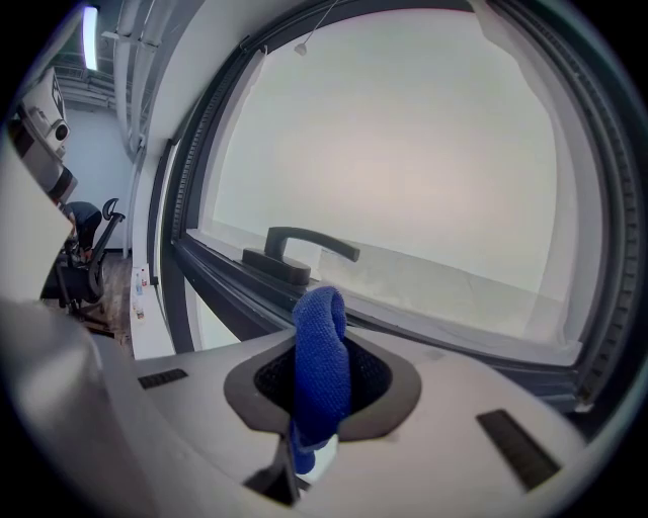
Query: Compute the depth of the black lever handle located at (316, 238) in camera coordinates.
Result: ~162 mm
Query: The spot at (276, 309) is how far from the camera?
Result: ~148 mm
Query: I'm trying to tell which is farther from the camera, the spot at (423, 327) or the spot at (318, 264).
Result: the spot at (318, 264)
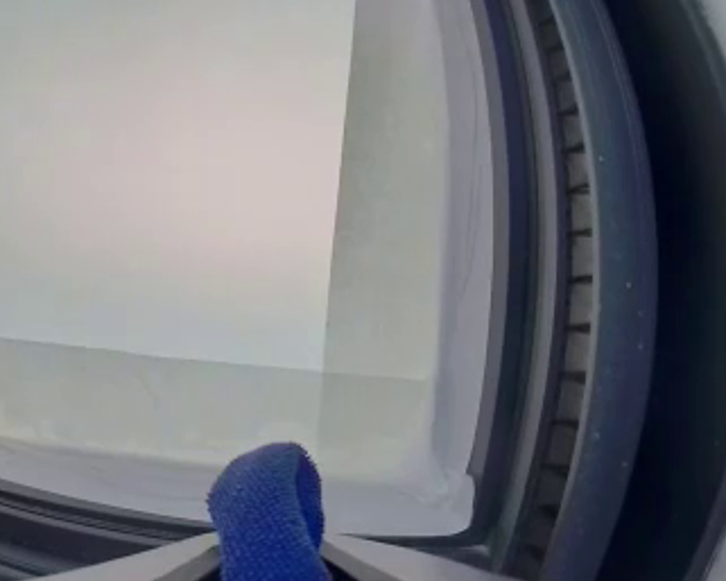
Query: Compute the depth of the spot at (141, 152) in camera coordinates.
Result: ~145 mm
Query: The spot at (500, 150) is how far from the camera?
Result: ~135 mm
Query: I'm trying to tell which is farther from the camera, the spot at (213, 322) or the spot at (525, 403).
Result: the spot at (213, 322)
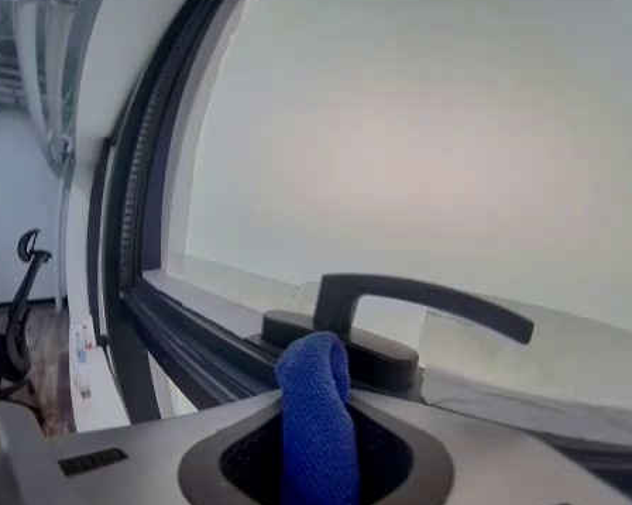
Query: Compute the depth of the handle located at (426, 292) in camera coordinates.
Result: ~104 mm
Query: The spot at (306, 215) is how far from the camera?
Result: ~190 mm
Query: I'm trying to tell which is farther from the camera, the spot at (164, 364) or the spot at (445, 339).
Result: the spot at (164, 364)
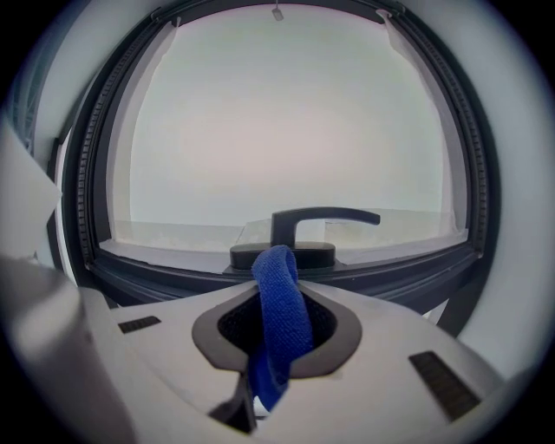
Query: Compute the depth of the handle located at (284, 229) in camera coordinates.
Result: ~135 mm
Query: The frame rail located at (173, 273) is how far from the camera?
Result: ~117 mm
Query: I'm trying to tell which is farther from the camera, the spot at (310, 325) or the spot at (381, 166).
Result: the spot at (381, 166)
